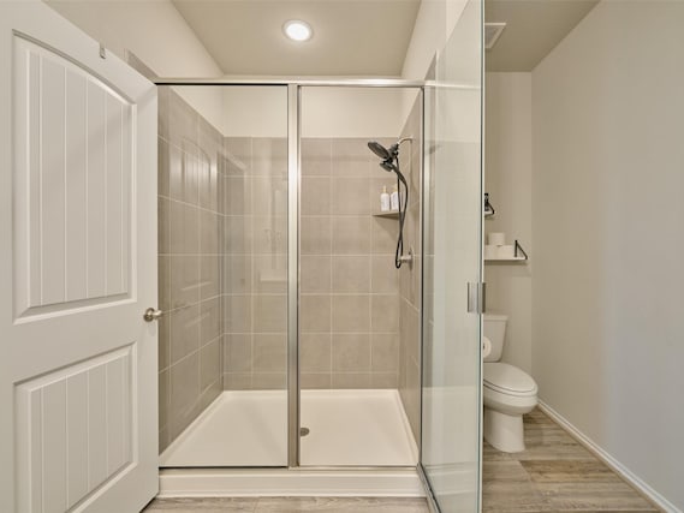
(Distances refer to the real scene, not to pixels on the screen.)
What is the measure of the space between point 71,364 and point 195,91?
1286 millimetres

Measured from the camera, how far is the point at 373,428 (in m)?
2.09

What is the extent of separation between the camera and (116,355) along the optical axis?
134 centimetres

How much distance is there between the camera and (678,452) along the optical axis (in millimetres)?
1369

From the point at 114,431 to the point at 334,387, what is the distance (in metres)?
1.62

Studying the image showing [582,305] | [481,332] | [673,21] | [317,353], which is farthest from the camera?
[317,353]

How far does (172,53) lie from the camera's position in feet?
6.52

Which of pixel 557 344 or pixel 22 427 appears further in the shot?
pixel 557 344

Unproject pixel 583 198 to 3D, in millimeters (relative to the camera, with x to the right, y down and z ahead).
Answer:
(1523, -363, 1998)

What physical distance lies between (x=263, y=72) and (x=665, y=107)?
2644 mm

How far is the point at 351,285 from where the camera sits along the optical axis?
8.79 ft

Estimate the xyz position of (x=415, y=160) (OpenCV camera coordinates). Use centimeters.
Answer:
(43, -56, 191)

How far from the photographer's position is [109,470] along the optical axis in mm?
1307

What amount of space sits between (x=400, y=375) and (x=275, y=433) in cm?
112

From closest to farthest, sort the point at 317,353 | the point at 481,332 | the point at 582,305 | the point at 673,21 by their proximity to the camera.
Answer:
the point at 481,332, the point at 673,21, the point at 582,305, the point at 317,353

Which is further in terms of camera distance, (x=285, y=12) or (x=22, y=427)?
(x=285, y=12)

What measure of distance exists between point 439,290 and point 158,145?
4.93ft

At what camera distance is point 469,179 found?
985 millimetres

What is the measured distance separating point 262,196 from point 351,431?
151cm

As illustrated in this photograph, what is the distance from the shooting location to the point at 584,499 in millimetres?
1508

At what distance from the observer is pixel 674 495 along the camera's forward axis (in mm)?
1376

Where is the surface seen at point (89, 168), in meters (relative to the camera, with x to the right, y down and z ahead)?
(-0.89, -0.31, 1.21)
